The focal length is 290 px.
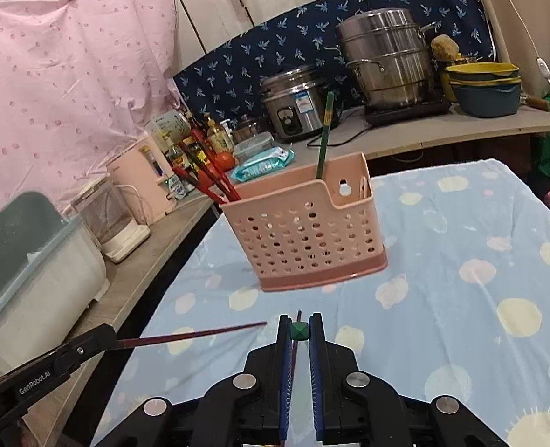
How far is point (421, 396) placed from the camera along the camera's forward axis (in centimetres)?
19.9

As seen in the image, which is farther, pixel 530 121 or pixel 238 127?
pixel 238 127

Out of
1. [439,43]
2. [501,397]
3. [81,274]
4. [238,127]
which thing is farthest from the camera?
[238,127]

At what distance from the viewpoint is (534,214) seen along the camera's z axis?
0.995 ft

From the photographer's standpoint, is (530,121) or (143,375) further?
(530,121)

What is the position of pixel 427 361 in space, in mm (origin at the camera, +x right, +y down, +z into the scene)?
(144, 129, 224)

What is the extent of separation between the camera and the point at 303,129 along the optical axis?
3.224 feet

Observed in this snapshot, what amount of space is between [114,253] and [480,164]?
35.50 inches

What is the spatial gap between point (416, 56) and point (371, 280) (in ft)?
2.423

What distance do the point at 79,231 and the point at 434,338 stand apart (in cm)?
65.7

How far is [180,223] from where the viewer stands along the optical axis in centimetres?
72.5

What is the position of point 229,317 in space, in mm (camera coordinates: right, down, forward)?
(-68, 134, 400)

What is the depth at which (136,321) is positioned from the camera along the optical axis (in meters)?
0.519

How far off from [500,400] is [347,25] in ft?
3.108

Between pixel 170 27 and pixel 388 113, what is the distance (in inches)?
45.69

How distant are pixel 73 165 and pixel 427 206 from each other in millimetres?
998

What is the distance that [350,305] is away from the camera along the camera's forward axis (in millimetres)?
330

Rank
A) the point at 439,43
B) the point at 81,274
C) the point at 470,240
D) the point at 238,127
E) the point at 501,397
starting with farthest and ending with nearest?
1. the point at 238,127
2. the point at 439,43
3. the point at 81,274
4. the point at 470,240
5. the point at 501,397

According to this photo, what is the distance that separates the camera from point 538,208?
0.309 meters

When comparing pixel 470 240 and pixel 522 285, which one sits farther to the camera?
pixel 470 240

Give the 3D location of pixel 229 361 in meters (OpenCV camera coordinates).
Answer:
(-0.060, 0.170, 0.331)

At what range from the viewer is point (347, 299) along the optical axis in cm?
33.9

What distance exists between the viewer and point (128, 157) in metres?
0.764
